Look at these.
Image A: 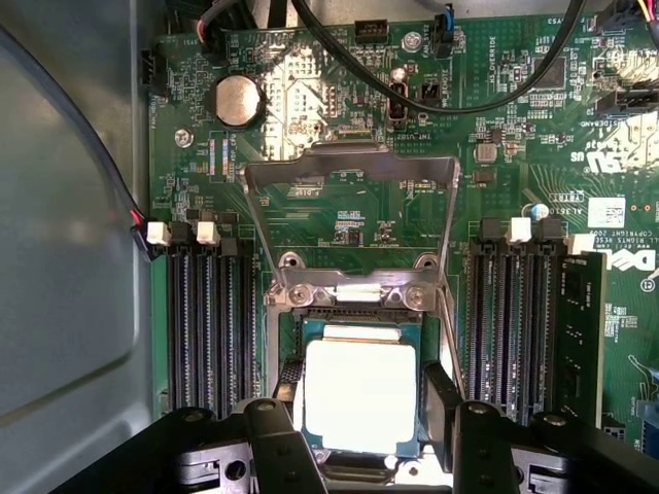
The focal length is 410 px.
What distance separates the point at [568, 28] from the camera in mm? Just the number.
136
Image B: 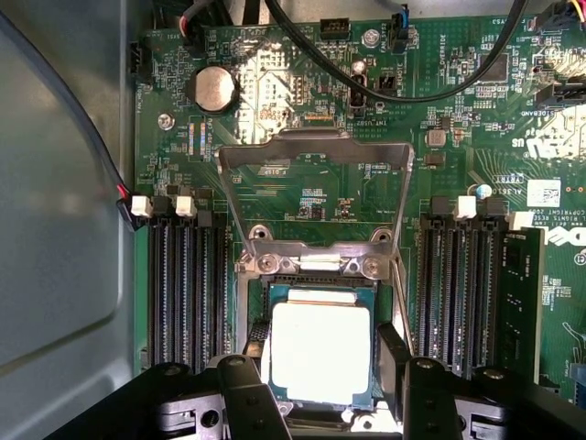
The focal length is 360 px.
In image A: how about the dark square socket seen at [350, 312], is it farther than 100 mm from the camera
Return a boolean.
true
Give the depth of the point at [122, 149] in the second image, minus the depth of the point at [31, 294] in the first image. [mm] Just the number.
48
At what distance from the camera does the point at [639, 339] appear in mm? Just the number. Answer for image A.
154
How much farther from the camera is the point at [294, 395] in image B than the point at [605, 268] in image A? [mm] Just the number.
28
